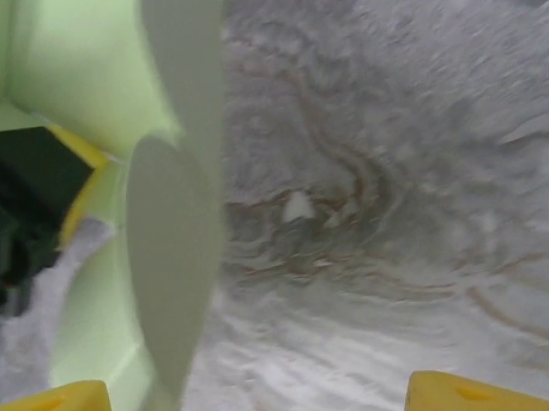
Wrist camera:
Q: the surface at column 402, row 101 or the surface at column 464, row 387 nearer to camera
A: the surface at column 464, row 387
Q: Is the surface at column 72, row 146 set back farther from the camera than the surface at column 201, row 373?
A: no
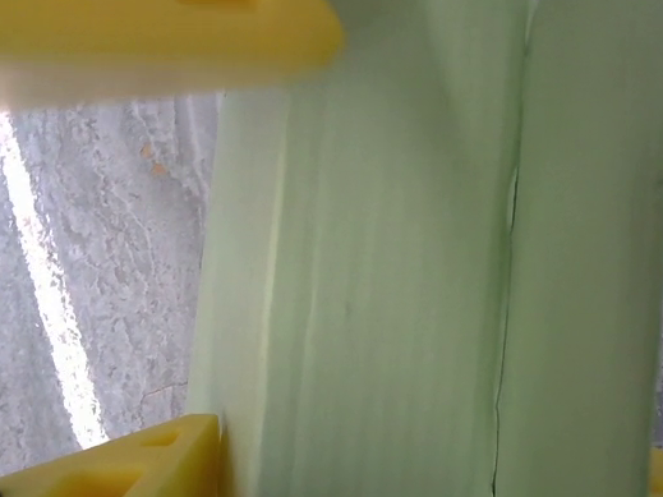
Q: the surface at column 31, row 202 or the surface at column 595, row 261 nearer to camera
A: the surface at column 595, row 261
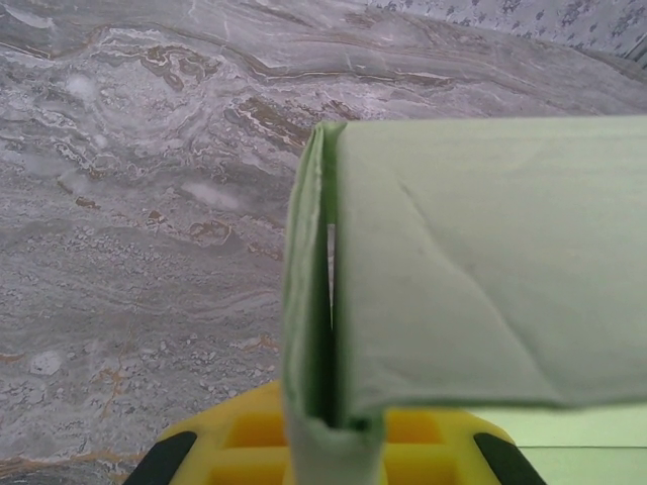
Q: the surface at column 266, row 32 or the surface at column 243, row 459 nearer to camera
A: the surface at column 243, row 459
